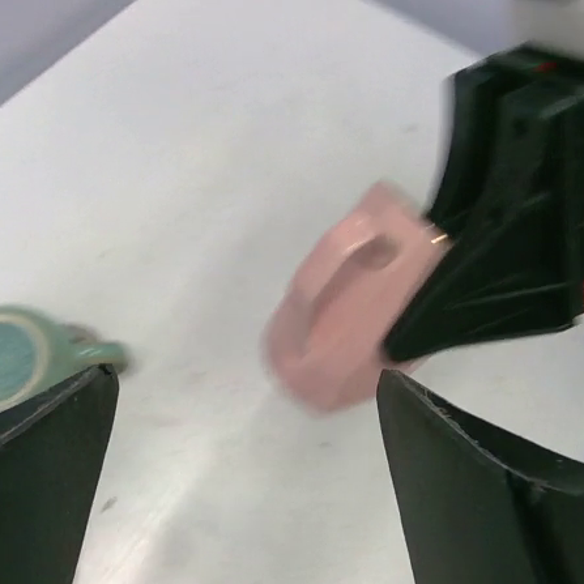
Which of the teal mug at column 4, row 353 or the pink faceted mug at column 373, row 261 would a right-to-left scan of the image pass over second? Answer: the teal mug
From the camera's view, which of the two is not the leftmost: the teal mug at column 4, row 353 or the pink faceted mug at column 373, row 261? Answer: the pink faceted mug
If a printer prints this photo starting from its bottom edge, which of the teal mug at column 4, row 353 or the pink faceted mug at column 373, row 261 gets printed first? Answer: the teal mug
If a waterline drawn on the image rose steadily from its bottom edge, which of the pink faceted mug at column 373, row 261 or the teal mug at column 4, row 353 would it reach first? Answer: the teal mug
